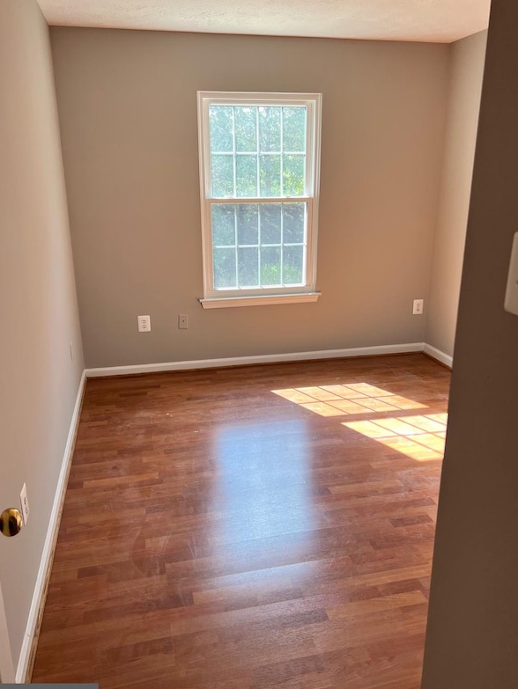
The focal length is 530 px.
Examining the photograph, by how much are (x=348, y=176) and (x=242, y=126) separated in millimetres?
898

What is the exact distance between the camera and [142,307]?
409cm

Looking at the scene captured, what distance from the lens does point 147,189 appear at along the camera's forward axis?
152 inches

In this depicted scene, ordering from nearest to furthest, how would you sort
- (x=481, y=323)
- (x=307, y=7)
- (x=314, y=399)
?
(x=481, y=323) < (x=307, y=7) < (x=314, y=399)

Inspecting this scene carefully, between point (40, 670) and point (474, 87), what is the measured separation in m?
4.22

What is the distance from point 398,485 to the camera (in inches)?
107

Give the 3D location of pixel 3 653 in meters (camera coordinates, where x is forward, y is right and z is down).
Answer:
(1.02, -0.49, 0.59)

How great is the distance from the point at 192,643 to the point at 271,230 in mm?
3043

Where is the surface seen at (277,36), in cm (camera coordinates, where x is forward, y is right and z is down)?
(375, 13, -216)

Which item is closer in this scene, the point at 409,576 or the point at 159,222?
the point at 409,576

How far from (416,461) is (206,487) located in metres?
1.16

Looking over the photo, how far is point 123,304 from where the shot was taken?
406 centimetres

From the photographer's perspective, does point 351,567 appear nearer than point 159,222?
Yes

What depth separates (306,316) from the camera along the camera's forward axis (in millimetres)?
4416

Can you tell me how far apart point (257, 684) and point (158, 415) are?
2060 millimetres

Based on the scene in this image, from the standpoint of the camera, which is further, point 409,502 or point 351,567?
point 409,502

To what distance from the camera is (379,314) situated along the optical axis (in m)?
4.55

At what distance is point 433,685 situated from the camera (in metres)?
1.14

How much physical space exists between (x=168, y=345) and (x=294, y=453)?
64.4 inches

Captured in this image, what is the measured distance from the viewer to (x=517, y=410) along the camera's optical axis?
2.69 feet

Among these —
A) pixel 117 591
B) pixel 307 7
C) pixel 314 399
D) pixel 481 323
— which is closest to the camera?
pixel 481 323

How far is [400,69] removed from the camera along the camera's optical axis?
4.02 metres

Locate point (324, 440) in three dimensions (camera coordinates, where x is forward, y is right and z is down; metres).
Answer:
(3.17, 0.39, 0.57)
